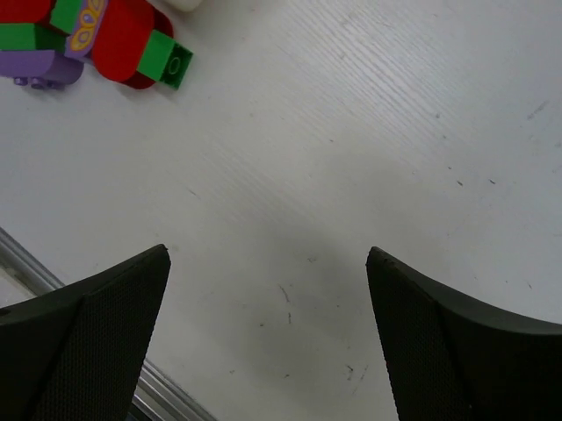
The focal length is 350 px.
If image x increased to the left instead, would the x of the purple studded brick @ column 47, row 65 minus the x of the green brick @ column 164, row 60 be negative or positive?
a: positive b: negative
=> a
Which should a helper touch first if told to work through the objects from right to left in this photo, the green brick @ column 164, row 60 or the purple studded brick @ column 47, row 65?
a: the purple studded brick b: the green brick
=> b
